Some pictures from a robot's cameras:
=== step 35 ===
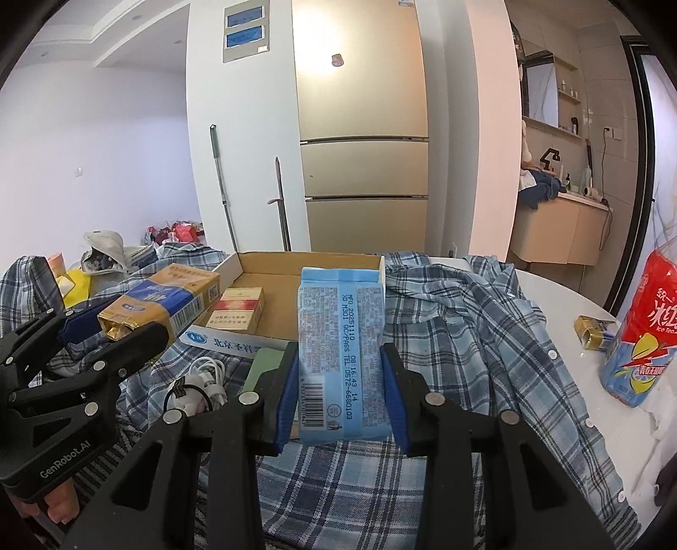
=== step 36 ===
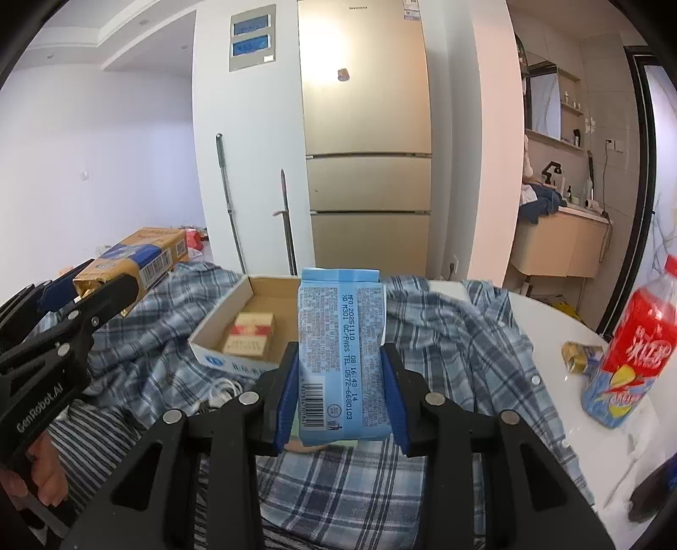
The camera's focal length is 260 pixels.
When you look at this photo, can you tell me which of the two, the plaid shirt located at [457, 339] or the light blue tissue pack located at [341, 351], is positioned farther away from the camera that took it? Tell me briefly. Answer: The plaid shirt is more distant.
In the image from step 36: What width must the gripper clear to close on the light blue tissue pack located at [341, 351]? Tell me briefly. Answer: I'd put it at 3.5 centimeters.
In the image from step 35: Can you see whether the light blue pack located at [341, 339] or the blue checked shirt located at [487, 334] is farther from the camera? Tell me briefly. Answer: the blue checked shirt
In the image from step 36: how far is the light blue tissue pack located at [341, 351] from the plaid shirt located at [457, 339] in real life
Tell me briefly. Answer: Straight line: 27.9 centimeters.
